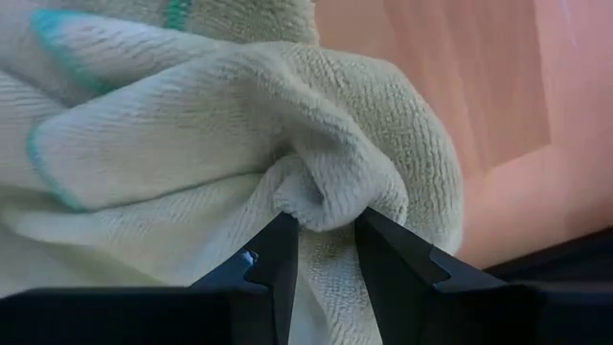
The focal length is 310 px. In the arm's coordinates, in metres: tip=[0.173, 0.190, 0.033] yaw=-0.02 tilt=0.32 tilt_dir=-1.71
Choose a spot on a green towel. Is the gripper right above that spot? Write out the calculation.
Green towel: at (321, 195)
Spot straight below the gripper: (335, 224)
Gap right in the picture ≈ -0.005 m
Gap up in the picture ≈ 0.014 m
Picture right, in the arm's axes = (cos(yaw), sin(yaw)) = (cos(-0.02), sin(-0.02)) = (1.000, -0.020)
Picture up, in the arm's axes = (-sin(yaw), cos(yaw)) = (0.020, 1.000)
Move = gap right * picture right + gap up * picture up = -0.005 * (1.000, -0.020) + 0.014 * (0.020, 1.000) = (-0.005, 0.014) m
New position = tip + move = (0.173, 0.190) + (-0.005, 0.014) = (0.168, 0.204) m
Length of the move = sqrt((-0.005)^2 + 0.014^2) = 0.015 m
Lined up (within 0.02 m)? 0.015 < 0.02, so yes
